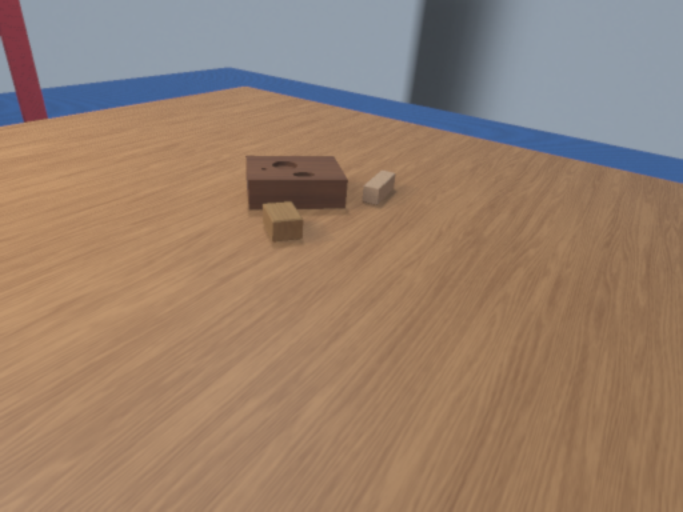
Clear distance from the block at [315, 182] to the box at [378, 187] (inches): 0.9
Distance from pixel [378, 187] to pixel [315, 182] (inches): 2.9
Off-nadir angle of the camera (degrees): 60
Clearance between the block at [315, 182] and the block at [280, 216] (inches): 1.1
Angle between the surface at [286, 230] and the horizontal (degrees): 90
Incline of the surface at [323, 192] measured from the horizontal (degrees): 90
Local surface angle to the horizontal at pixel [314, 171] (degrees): 2
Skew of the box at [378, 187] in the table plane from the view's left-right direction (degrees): 66
